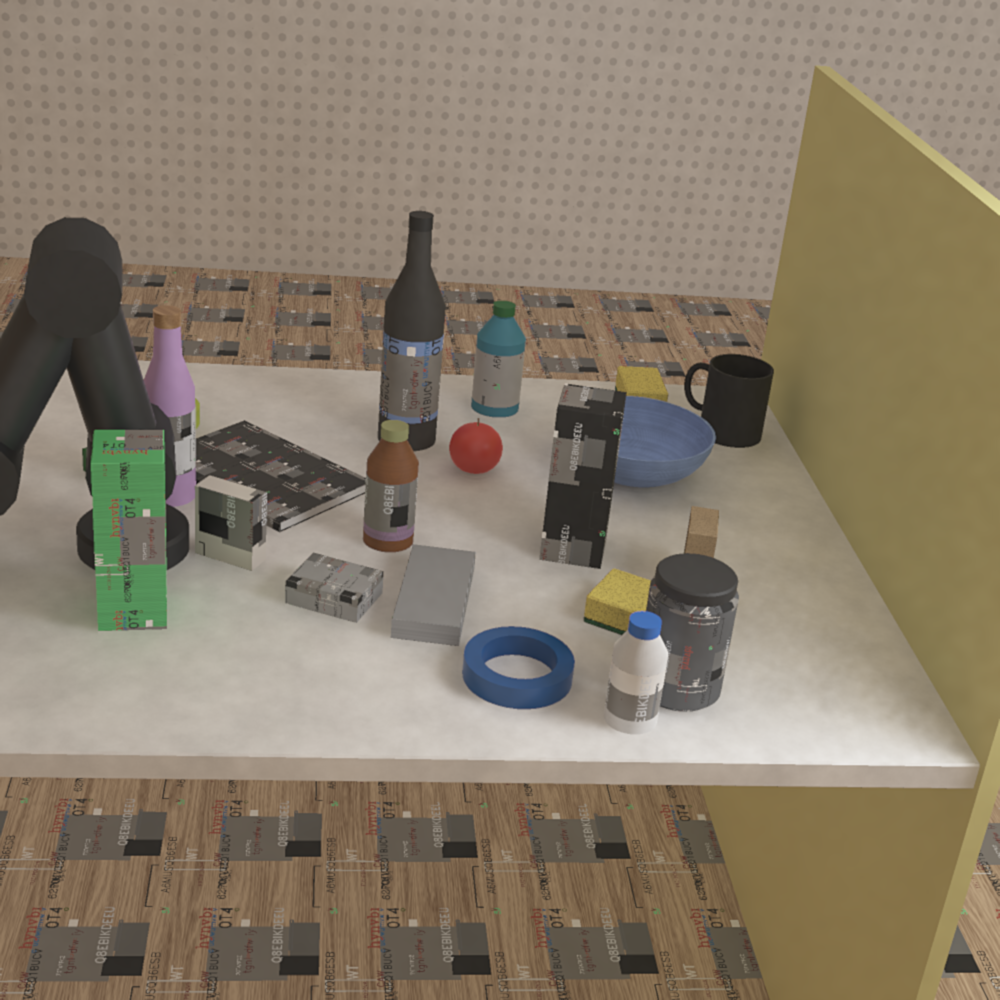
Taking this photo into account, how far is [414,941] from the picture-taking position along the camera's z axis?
2104 mm

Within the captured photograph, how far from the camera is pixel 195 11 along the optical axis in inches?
159.52

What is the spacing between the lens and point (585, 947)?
2.123m

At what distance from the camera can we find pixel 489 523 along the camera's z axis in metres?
1.785

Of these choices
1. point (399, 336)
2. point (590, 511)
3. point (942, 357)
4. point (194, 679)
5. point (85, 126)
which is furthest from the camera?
point (85, 126)

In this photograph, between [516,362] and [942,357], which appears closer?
[942,357]

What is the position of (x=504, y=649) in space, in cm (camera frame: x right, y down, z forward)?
(0.5, 15.2, 153.7)

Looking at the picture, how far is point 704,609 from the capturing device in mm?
1424

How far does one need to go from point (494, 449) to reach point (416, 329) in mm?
176

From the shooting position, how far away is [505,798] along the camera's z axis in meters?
2.395

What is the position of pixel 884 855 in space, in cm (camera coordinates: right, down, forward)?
(42.6, 39.4, 167.7)

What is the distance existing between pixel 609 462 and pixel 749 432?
1.425 ft

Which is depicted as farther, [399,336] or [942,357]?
[399,336]

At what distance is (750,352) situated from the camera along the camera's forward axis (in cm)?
418.3

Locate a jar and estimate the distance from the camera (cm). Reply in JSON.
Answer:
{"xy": [694, 626], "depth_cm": 142.9}

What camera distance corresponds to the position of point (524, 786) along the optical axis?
2425 millimetres

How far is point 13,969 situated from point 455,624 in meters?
0.898

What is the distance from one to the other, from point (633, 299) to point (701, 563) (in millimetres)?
3086
